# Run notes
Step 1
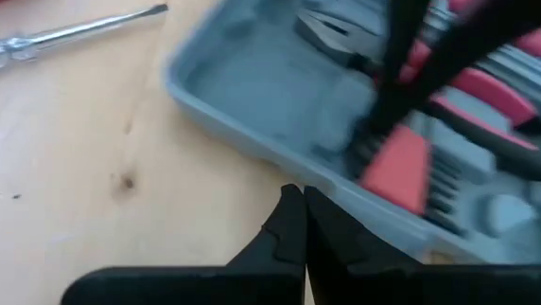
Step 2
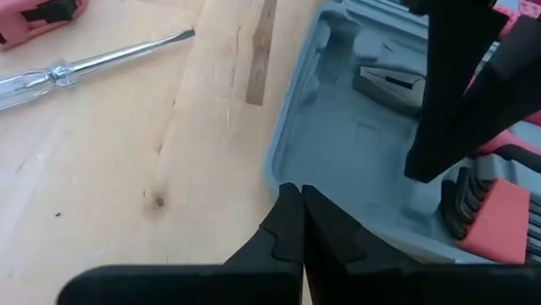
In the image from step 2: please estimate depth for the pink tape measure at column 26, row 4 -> Around 13.9 cm.
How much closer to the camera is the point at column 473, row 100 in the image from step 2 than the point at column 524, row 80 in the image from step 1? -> 6.3 cm.
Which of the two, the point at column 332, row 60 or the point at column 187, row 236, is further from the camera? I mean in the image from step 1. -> The point at column 332, row 60.
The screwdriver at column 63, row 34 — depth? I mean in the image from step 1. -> Around 14.0 cm.
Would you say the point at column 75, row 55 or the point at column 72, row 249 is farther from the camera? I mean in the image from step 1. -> The point at column 75, row 55.
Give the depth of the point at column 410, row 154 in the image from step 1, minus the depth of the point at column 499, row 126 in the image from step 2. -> 2.4 cm.
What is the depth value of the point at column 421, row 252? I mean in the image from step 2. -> Around 12.2 cm.
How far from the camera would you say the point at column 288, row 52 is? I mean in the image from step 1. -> Around 16.4 cm.
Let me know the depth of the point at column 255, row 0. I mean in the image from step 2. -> Around 19.7 cm.
